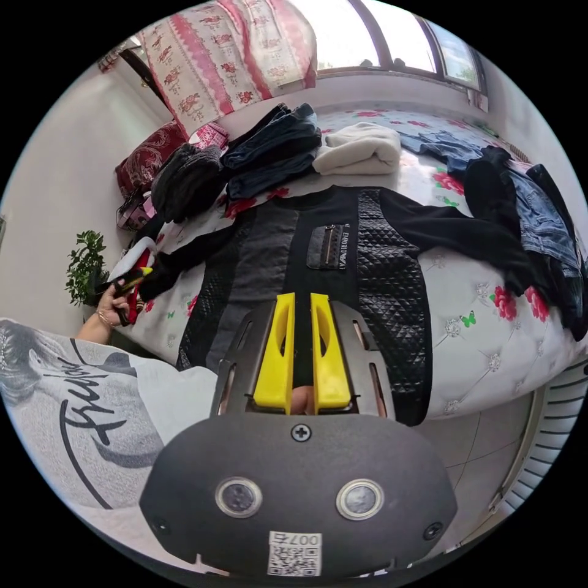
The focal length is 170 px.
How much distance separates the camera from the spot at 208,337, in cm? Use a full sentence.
Looking through the camera, the spot at 208,337 is about 33.8 cm away.
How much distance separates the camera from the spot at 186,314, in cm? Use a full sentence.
Looking through the camera, the spot at 186,314 is about 41.0 cm away.
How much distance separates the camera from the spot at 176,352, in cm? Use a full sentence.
Looking through the camera, the spot at 176,352 is about 37.2 cm away.
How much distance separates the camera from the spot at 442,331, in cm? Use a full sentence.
Looking through the camera, the spot at 442,331 is about 20.7 cm away.
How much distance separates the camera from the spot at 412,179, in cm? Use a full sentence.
Looking through the camera, the spot at 412,179 is about 33.9 cm away.
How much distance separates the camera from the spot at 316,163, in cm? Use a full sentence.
Looking through the camera, the spot at 316,163 is about 39.0 cm away.
